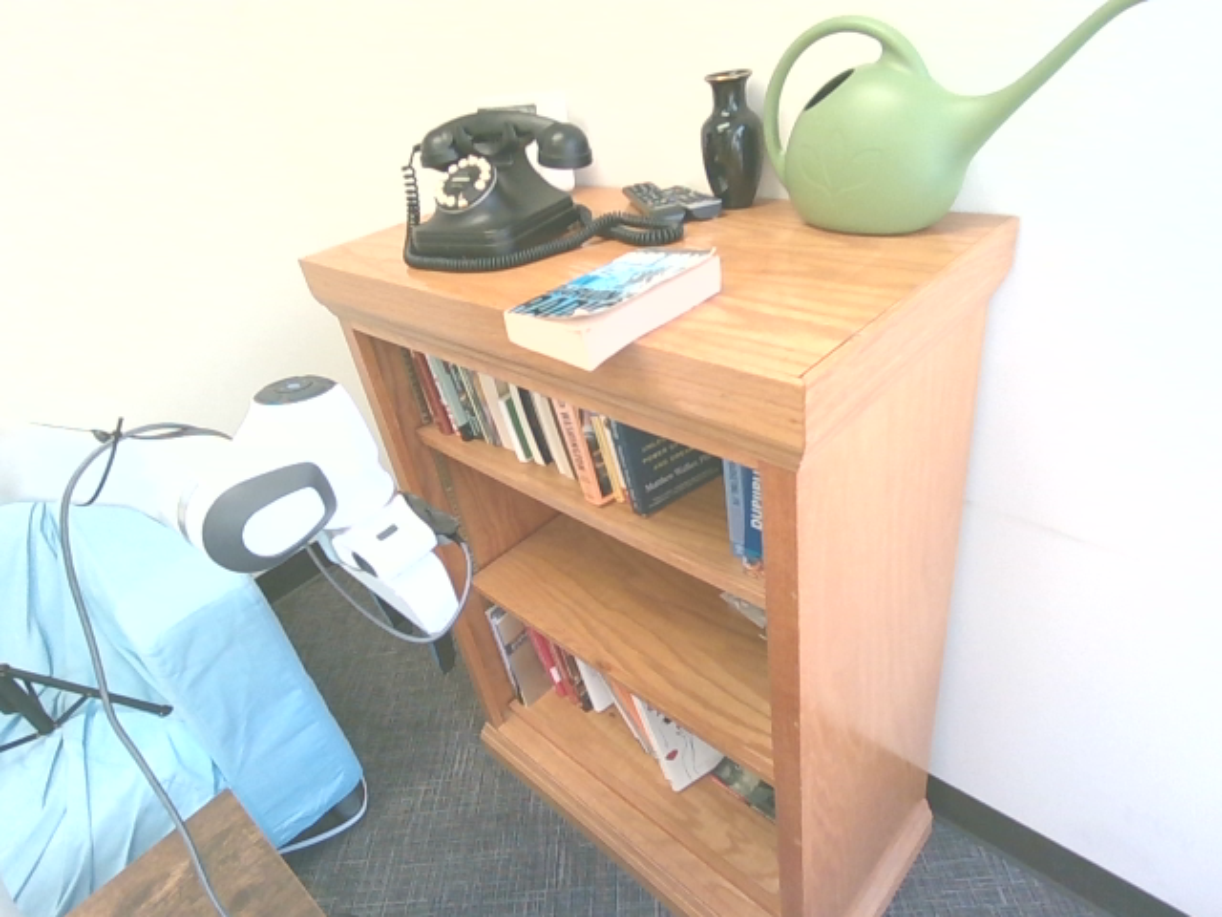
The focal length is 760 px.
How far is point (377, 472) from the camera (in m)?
0.703
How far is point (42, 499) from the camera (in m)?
0.596
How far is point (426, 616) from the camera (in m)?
0.709
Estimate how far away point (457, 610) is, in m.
0.732
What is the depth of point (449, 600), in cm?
72.4
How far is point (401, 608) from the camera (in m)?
0.748
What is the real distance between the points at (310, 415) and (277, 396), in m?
0.032
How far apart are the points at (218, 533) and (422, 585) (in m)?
0.180
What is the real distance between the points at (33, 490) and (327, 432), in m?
0.217
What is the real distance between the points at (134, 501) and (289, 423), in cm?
16.0
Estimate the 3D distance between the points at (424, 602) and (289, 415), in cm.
20.8
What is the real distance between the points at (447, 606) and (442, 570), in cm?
3.7
